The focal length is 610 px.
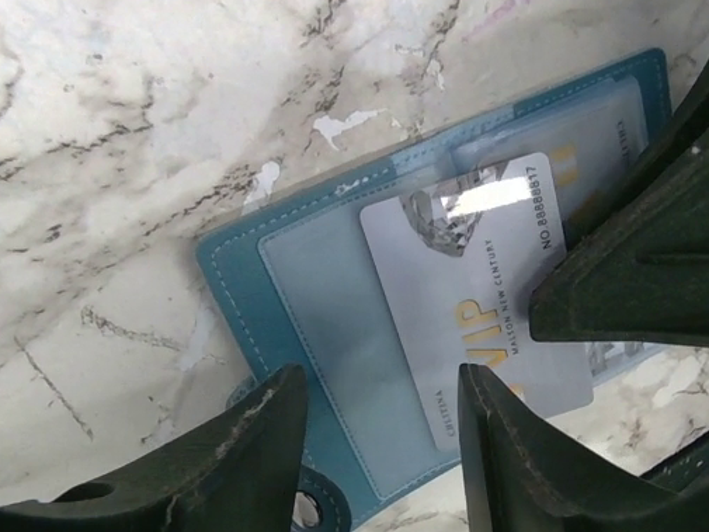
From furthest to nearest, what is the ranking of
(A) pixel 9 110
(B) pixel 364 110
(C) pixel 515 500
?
(B) pixel 364 110 > (A) pixel 9 110 > (C) pixel 515 500

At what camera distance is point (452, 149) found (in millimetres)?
174

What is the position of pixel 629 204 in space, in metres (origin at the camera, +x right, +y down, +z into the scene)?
(0.071, -0.016, 0.151)

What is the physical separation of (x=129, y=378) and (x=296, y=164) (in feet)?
0.23

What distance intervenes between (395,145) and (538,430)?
10.0 centimetres

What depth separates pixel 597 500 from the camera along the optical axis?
0.211ft

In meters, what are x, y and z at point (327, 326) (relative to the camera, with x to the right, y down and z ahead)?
(-0.007, 0.017, 0.174)

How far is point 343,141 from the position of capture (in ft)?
0.55

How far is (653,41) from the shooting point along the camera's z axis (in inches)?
7.70

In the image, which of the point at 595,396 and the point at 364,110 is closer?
the point at 364,110

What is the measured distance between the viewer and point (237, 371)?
17.3 centimetres

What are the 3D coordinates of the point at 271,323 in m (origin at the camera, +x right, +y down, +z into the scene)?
(-0.022, 0.016, 0.170)

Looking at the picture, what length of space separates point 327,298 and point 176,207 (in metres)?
0.05

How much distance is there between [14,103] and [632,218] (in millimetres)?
146

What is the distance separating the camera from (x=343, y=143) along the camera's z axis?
0.17 meters

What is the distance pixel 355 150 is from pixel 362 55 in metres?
0.03

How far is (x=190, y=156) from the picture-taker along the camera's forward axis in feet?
0.51

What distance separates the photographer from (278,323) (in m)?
0.17

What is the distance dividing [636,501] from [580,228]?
0.418 feet

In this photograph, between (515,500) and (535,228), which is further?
(535,228)

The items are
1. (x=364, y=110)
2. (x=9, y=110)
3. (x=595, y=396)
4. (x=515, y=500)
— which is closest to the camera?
(x=515, y=500)

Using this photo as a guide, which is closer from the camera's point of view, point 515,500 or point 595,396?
point 515,500

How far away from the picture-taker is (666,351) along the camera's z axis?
23.1 centimetres
